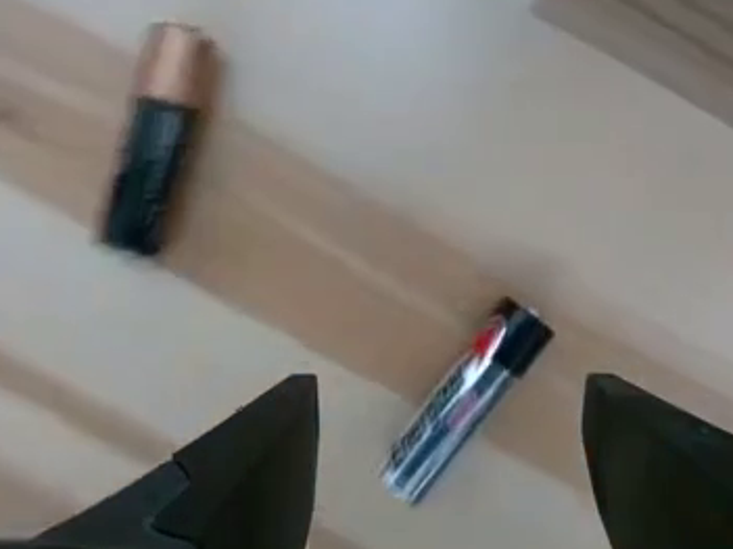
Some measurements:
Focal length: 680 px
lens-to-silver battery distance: 142 mm
